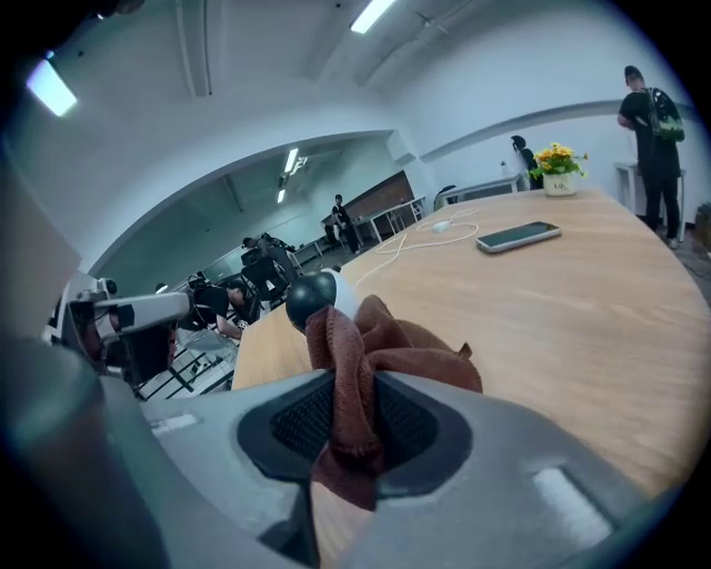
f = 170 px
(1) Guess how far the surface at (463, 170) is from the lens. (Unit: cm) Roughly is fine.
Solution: 220
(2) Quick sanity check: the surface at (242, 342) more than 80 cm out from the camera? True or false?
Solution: False
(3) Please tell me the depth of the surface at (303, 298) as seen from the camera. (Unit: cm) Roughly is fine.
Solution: 13
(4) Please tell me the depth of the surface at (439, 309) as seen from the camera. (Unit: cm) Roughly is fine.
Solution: 20
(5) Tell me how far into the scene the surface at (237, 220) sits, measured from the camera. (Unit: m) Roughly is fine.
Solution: 4.73
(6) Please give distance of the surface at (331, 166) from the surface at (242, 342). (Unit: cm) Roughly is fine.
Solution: 578
